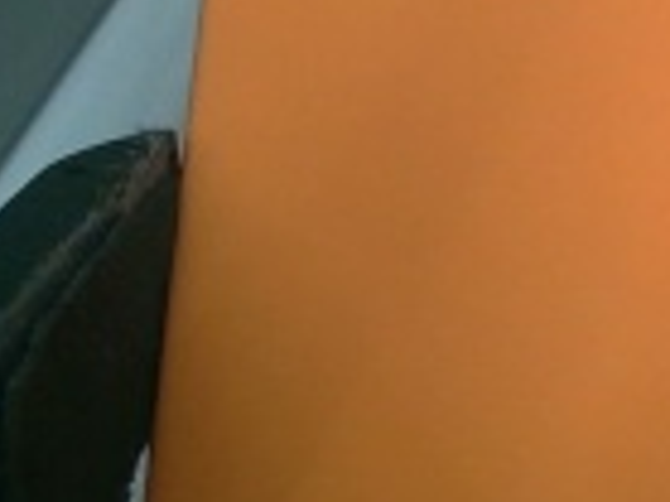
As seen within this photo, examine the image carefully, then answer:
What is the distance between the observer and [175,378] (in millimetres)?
85

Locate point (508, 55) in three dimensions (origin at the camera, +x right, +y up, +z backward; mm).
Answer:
(15, 17, -90)

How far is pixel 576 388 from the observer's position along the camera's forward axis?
0.080 metres

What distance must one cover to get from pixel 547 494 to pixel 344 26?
0.043 meters

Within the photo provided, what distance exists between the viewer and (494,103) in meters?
0.089

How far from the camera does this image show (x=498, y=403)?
81 millimetres

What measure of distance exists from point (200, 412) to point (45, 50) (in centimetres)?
12.1

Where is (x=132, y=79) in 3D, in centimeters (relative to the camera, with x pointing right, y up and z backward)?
(-3.4, 3.0, -18.5)

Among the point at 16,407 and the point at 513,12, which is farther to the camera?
the point at 513,12

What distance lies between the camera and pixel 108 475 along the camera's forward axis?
7.9 cm

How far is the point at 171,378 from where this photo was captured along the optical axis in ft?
0.279

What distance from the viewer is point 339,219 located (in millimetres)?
87

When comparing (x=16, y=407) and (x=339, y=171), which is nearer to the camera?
(x=16, y=407)

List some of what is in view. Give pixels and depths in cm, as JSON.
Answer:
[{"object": "case", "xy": [566, 181], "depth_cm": 8.6}]

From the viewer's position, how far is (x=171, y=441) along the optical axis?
0.274 ft

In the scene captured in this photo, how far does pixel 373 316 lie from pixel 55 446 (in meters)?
0.025
